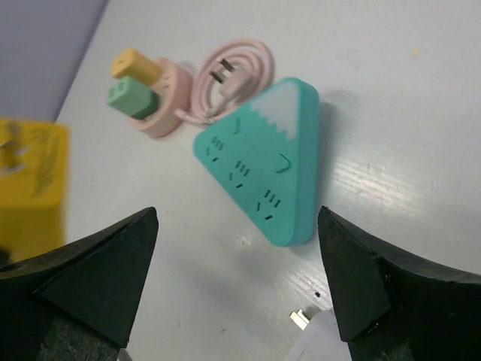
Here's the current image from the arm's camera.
To help a person at the camera spot the yellow cube at pixel <131, 64>, should I tell them it's left or right of the teal mountain-shaped power strip?
=> left
Compared with the yellow cube at pixel <131, 64>, which side edge of the frame is the teal mountain-shaped power strip farther from, left or right?
=> left
